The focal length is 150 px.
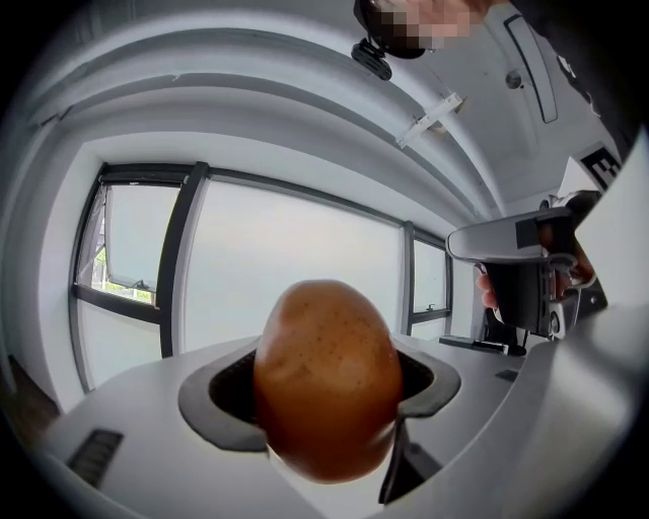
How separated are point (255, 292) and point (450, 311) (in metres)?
2.10

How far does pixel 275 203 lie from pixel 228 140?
0.45m

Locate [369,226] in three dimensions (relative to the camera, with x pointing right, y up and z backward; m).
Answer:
(0.363, 0.278, -1.207)

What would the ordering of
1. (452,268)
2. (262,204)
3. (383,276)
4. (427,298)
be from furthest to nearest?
(452,268) > (427,298) > (383,276) > (262,204)

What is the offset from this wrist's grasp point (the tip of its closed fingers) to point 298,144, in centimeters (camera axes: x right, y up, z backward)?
(-13.7, 62.2, -52.7)

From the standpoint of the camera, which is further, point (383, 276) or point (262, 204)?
point (383, 276)

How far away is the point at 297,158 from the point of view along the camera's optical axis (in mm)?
684

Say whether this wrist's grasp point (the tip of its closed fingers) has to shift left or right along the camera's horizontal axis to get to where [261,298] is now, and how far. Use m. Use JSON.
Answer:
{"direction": "left", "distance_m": 0.376}

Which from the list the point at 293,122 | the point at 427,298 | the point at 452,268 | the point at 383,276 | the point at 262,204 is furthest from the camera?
the point at 452,268

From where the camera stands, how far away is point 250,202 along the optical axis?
0.85 meters

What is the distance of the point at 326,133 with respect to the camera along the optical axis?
0.71 metres

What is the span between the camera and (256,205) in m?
0.86

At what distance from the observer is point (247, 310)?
0.79m

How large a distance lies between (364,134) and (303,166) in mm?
415

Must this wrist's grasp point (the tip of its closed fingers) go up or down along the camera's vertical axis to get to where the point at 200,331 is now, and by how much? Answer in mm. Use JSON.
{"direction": "down", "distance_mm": 344}

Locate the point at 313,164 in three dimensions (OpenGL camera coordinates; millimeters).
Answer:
(-59, 503, -725)

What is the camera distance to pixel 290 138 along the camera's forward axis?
24.52 inches

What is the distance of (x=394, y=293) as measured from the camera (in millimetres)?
1266

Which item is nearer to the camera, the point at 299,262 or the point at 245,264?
the point at 245,264

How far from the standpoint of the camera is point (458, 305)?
1.44 meters

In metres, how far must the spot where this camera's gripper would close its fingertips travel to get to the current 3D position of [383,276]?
1.22

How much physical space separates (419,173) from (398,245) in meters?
0.64

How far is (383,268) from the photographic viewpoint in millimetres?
1231

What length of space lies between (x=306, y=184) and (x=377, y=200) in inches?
19.74

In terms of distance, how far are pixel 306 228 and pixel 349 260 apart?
37.7 cm

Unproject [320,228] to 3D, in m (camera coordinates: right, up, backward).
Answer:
(-0.028, 0.218, -1.026)

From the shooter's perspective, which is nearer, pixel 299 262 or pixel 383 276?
pixel 299 262
